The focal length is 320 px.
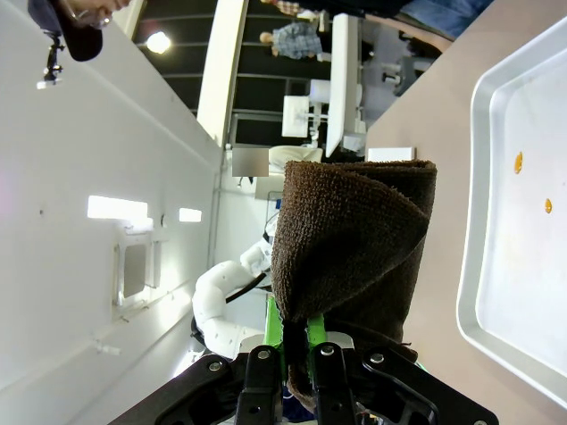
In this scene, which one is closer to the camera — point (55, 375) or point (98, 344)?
point (55, 375)

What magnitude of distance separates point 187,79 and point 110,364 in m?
4.63

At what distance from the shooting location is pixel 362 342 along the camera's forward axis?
140 mm

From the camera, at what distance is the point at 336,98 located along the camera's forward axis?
2.08 metres

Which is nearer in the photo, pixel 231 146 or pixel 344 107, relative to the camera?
pixel 344 107

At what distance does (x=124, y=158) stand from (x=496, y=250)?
116.73 inches

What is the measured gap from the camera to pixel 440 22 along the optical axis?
55.7 centimetres

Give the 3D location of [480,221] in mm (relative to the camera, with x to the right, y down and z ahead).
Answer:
(268, 12, 388)

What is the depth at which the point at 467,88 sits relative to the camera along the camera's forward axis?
0.45m

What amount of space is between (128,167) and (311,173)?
3.08m

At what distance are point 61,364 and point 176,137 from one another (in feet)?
9.68

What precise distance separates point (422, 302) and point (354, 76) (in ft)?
5.67

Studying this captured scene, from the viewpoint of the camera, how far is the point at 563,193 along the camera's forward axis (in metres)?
0.24

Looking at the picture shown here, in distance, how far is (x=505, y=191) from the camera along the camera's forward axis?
13.71 inches

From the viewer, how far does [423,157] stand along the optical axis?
0.64 m

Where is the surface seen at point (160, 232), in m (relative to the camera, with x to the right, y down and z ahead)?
(-1.438, 0.231, 3.632)

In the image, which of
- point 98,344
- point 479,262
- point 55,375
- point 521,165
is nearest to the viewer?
point 521,165

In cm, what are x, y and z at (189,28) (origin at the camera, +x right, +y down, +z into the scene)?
(-169.3, -335.0, 511.5)

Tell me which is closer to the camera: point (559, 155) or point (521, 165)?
point (559, 155)

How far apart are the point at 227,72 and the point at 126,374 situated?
189.33 inches

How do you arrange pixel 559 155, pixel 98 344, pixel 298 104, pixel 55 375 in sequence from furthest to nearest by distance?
1. pixel 298 104
2. pixel 98 344
3. pixel 55 375
4. pixel 559 155

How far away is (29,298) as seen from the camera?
1.52 meters

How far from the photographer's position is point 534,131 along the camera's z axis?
291 millimetres
